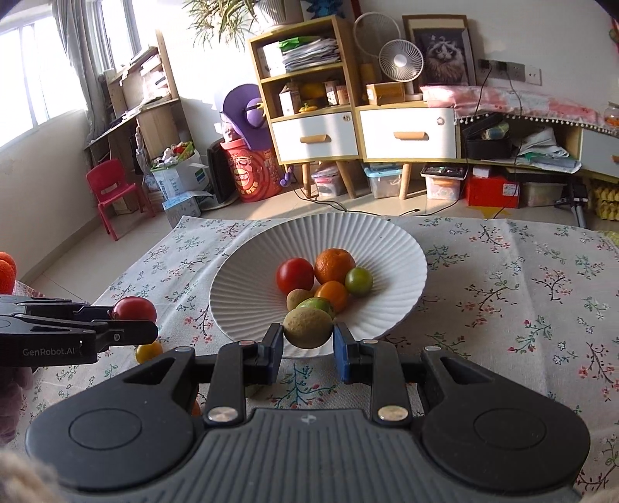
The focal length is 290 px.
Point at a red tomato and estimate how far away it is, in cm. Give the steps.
Position in the image: (295, 273)
Endpoints: (276, 279), (313, 271)
Apparent size = √((313 - 276)² + (279 - 271)²) = 38 px
Actual size ≈ 3.7 cm
Depth = focal length × actual size / apparent size = 290 × 3.7 / 38 = 28.2 cm
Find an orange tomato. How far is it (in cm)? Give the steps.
Position in the image: (332, 290)
Endpoints: (322, 285), (346, 303)
Apparent size = √((346 - 322)² + (303 - 285)²) = 30 px
Actual size ≈ 2.7 cm
Depth = focal length × actual size / apparent size = 290 × 2.7 / 30 = 26.1 cm
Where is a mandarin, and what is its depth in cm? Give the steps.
Position in the image: (332, 266)
Endpoints: (314, 266), (355, 266)
Apparent size = 355 - 314 = 41 px
Actual size ≈ 3.9 cm
Depth = focal length × actual size / apparent size = 290 × 3.9 / 41 = 27.6 cm
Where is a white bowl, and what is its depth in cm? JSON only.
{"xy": [246, 301], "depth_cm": 27.3}
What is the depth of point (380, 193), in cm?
116.7
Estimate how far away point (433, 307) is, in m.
0.24
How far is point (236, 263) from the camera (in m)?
0.31
